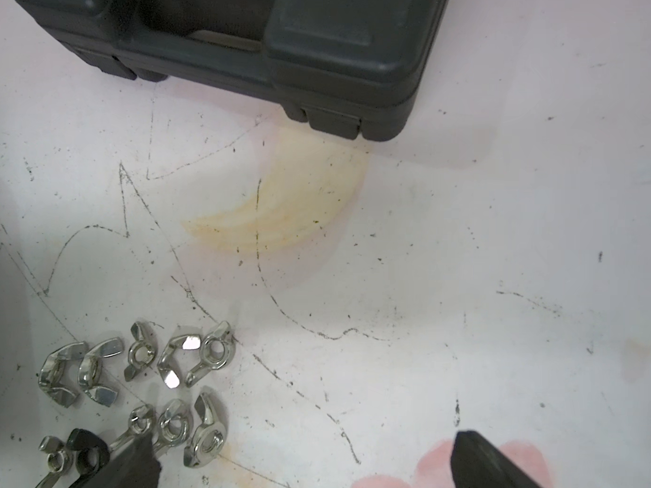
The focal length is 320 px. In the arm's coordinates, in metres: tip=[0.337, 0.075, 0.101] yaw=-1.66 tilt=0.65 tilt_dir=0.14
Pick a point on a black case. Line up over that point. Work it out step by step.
Black case: pixel (328, 54)
Going straight down, the gripper lands at: (330, 392)
Offset right in the image: about 0.006 m
Offset up in the image: about 0.139 m
Image right, in the arm's axes = (cos(yaw), sin(yaw)) = (cos(-1.66), sin(-1.66)) = (-0.089, -0.996)
Image up, in the arm's axes = (-sin(yaw), cos(yaw)) = (0.996, -0.089)
Move = offset right * image right + offset up * image up = 0.006 * (-0.089, -0.996) + 0.139 * (0.996, -0.089) = (0.138, -0.018) m
New position = tip + move = (0.337, 0.075) + (0.138, -0.018) = (0.475, 0.057) m
Length of the move = sqrt(0.138^2 + (-0.018)^2) = 0.139 m
Lined up before the move (within 0.02 m)? 0.139 >= 0.02, so no
